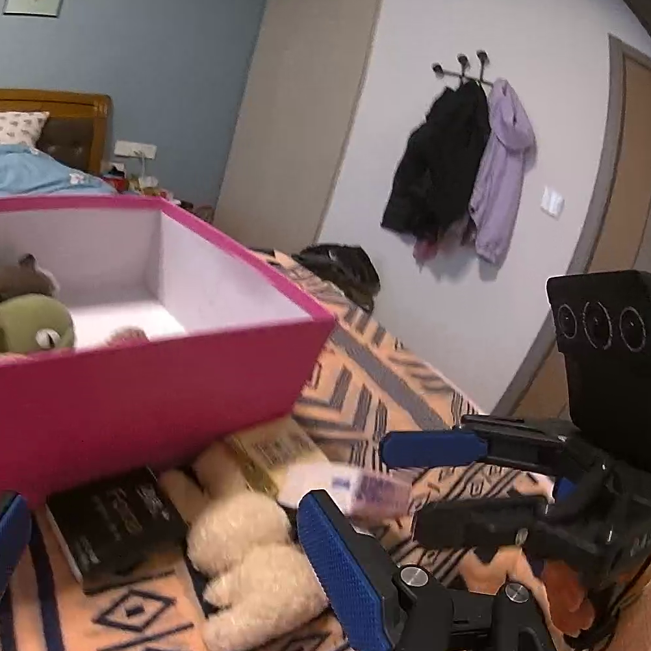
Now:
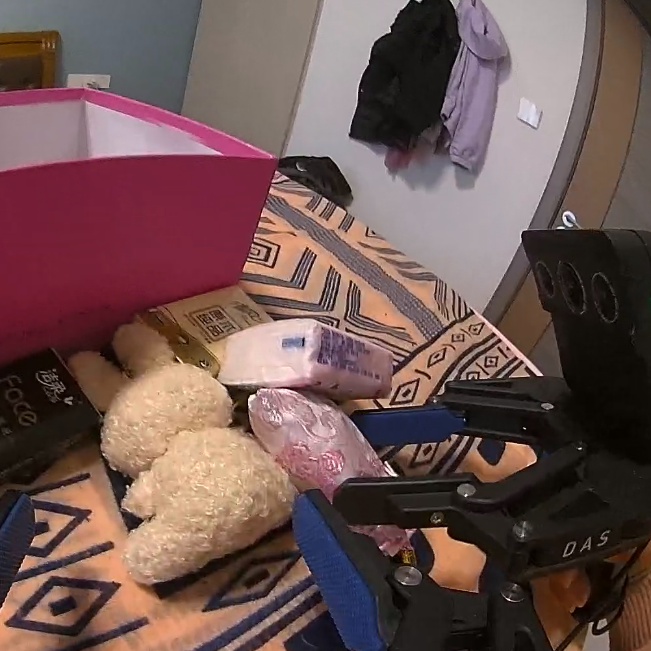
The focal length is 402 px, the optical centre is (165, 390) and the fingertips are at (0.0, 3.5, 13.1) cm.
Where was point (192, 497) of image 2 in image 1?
[262, 594]
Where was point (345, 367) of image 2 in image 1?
[375, 501]
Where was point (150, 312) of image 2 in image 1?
[226, 443]
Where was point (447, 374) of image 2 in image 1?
[451, 490]
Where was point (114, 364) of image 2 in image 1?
[195, 483]
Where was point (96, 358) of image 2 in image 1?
[181, 477]
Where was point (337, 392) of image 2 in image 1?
[368, 521]
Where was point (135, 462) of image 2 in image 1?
[216, 565]
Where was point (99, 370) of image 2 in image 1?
[184, 488]
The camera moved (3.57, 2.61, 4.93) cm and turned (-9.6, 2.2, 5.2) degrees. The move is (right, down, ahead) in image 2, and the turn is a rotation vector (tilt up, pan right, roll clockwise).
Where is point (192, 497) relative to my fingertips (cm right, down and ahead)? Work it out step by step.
Match in image 1: (262, 594)
Lens distortion: too large to triangulate
Estimated depth ≈ 12.6 cm
Right of the camera = (x - centre x) × depth / focal length = (192 - 165) × 12.6 / 402 = 0.8 cm
Down from the camera = (y - centre y) × depth / focal length = (497 - 390) × 12.6 / 402 = 3.4 cm
Offset = (right, down, depth) - fingertips = (0.8, 3.4, 12.6) - (0.0, 3.5, 13.1) = (0.8, -0.1, -0.5) cm
Would closing now pinch that exact spot? yes
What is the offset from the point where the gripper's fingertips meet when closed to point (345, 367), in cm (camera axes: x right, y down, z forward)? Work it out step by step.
Match in image 1: (375, 501)
Lens distortion: too large to triangulate
Estimated depth ≈ 15.4 cm
Right of the camera ≈ 7.4 cm
Down from the camera ≈ -1.0 cm
Offset = (right, down, depth) - fingertips = (7.4, -1.0, 15.4) - (0.0, 3.5, 13.1) = (7.4, -4.5, 2.3) cm
Would closing now pinch that exact spot? no
